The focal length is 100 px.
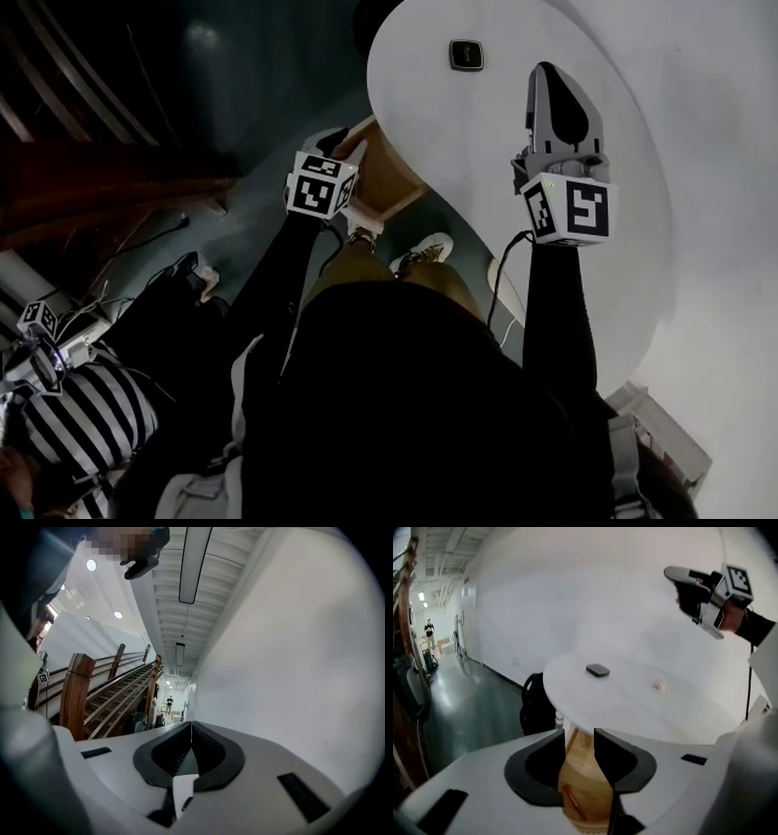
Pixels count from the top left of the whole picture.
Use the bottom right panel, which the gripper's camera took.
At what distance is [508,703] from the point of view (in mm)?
1095

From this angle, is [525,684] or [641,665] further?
[525,684]

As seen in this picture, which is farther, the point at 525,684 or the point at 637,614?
the point at 525,684

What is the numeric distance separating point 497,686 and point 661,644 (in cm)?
195.1

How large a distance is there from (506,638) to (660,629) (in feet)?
4.796

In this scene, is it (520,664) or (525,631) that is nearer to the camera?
(525,631)

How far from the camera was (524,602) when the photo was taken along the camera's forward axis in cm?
71.4

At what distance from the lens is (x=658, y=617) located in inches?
19.12

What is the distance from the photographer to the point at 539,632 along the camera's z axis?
31.43 inches

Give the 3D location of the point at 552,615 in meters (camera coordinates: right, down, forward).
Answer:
(-0.253, -0.513, 0.701)

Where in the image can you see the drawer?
[592,777]

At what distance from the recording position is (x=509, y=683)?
4.194 feet

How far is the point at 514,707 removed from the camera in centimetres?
108.3

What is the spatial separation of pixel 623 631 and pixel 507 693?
5.082 feet

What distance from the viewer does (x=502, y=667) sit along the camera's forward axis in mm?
1189

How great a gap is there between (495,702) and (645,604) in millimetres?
1779

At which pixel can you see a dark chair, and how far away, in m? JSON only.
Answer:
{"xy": [538, 706], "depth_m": 0.834}

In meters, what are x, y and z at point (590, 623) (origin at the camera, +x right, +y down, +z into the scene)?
(0.035, -0.393, 0.644)

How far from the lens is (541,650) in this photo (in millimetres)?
863
